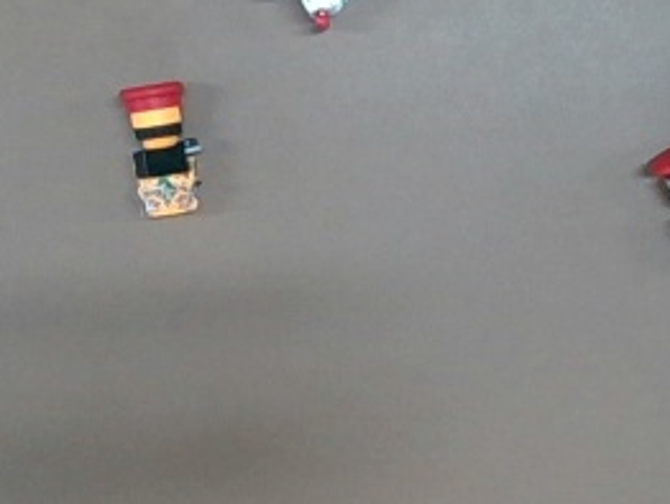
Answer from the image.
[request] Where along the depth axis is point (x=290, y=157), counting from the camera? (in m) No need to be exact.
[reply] 0.61
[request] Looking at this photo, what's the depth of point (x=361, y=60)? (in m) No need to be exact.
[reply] 0.60
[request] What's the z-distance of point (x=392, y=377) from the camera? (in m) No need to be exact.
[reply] 0.63
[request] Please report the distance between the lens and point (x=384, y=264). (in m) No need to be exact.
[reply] 0.62
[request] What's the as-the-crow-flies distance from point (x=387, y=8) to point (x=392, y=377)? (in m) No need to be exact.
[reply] 0.23
